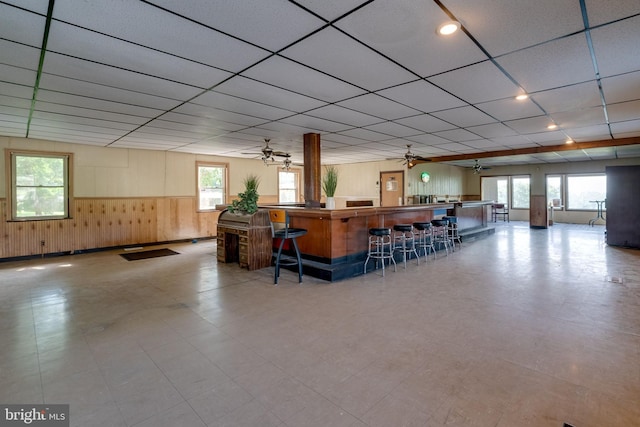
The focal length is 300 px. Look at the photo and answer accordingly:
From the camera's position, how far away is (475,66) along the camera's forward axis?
3100 millimetres

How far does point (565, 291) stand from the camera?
4.16m

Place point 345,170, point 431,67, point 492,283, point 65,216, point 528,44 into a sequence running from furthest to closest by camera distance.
1. point 345,170
2. point 65,216
3. point 492,283
4. point 431,67
5. point 528,44

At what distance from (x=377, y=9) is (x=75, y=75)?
3.20m

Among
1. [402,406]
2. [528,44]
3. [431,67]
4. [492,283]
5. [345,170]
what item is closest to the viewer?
[402,406]

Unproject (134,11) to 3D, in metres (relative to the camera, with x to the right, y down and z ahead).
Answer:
(-1.29, -1.40, 2.11)

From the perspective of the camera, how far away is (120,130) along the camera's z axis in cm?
588

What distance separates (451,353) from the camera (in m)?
2.56

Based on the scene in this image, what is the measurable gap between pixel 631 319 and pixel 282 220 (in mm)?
4396

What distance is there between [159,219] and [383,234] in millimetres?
6597

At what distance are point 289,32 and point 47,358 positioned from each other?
335cm

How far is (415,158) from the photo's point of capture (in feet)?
24.2

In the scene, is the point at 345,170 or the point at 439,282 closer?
the point at 439,282

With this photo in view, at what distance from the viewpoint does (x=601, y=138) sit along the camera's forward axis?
7.29m

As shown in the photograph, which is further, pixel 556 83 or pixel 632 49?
pixel 556 83

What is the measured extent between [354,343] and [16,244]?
7828 mm

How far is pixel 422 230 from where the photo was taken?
266 inches

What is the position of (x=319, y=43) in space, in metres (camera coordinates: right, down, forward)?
(0.00, -1.45, 2.60)

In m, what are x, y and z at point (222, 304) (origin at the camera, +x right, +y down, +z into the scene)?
(-1.21, 1.13, 3.78)

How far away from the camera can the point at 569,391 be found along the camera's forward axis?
2.05m

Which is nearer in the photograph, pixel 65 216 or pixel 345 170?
pixel 65 216

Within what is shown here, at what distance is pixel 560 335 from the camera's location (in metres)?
2.86

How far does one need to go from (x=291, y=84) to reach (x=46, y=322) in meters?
3.77
